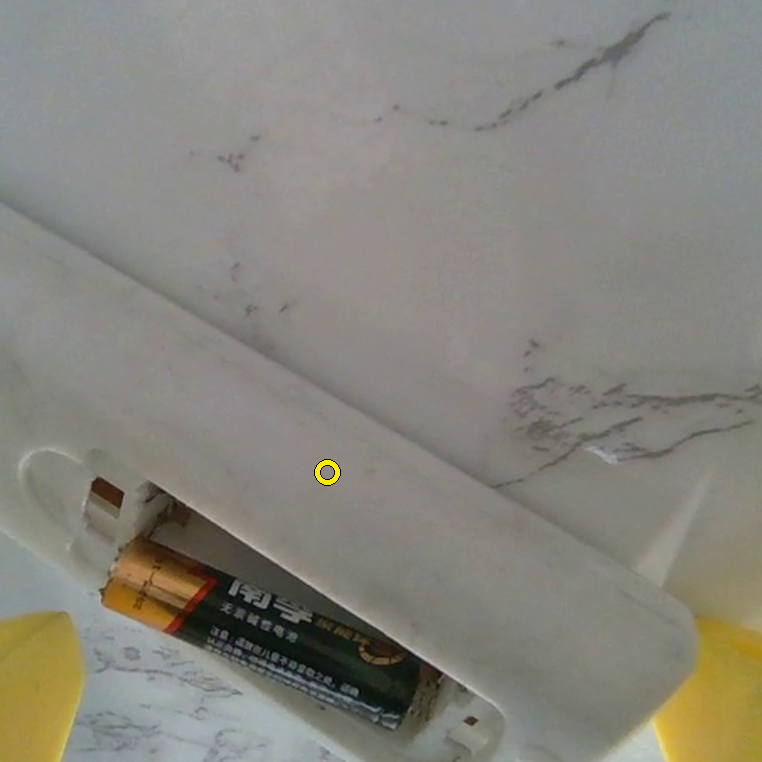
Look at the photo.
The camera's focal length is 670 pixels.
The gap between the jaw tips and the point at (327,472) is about 1.3 inches.
